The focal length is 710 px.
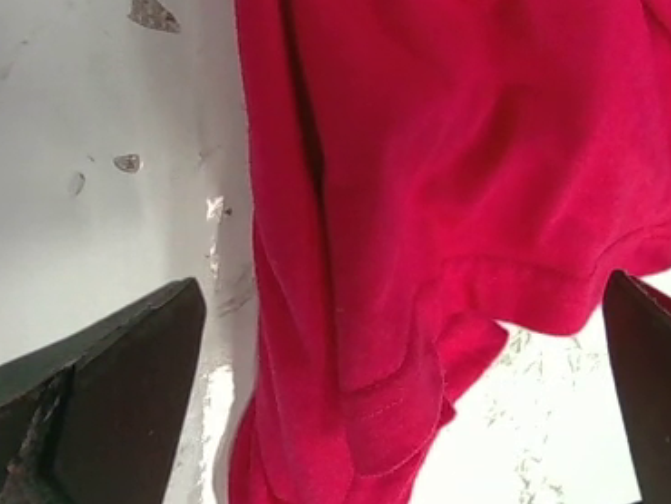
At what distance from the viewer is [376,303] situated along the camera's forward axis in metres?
0.157

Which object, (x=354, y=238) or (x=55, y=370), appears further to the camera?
(x=354, y=238)

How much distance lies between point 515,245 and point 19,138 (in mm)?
126

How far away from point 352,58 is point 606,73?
0.211ft

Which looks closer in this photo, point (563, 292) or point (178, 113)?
point (178, 113)

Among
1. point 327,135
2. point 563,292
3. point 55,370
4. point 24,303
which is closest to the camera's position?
point 55,370

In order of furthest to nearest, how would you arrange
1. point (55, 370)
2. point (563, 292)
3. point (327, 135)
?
1. point (563, 292)
2. point (327, 135)
3. point (55, 370)

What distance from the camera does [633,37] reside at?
0.534ft

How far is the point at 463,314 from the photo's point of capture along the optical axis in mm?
221

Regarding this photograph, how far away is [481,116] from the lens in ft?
0.550

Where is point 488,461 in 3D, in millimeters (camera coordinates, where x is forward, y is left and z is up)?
(275, -59, -81)

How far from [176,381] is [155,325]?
1.7cm

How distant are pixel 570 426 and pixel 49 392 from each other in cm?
24.0

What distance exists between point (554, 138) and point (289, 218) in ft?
0.225

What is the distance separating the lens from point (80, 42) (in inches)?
5.79

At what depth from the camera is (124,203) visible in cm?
16.8

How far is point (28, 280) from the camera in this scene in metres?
0.168

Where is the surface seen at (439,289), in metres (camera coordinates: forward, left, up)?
(0.202, -0.030, -0.010)

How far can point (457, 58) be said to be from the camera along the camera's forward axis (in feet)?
0.498

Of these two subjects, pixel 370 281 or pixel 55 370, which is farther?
pixel 370 281

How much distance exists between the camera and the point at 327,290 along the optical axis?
0.524 ft

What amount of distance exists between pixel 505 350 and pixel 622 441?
0.344ft

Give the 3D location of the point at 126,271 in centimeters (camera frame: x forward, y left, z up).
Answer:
(17.6, 5.0, -0.4)
